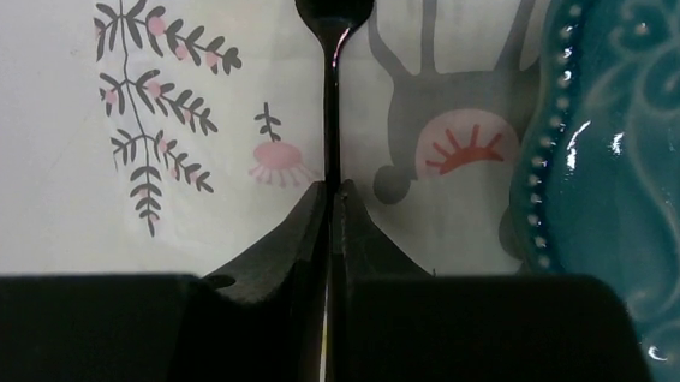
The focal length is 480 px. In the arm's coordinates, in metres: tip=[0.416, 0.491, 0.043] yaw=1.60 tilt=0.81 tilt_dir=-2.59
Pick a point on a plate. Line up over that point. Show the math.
Plate: at (621, 185)
Spot straight below the gripper: (334, 193)
Offset right in the image ≈ 0.077 m
Offset up in the image ≈ 0.016 m
Image right, in the arm's axes = (cos(yaw), sin(yaw)) = (cos(1.60), sin(1.60)) = (-0.029, 1.000)
Image up, in the arm's axes = (-sin(yaw), cos(yaw)) = (-1.000, -0.029)
Move = offset right * image right + offset up * image up = 0.077 * (-0.029, 1.000) + 0.016 * (-1.000, -0.029) = (-0.018, 0.077) m
Goal = tip + move = (0.416, 0.491) + (-0.018, 0.077) = (0.398, 0.568) m
Distance to move = sqrt((-0.018)^2 + 0.077^2) = 0.079 m
Lined up already (within 0.02 m)? 0.079 >= 0.02, so no
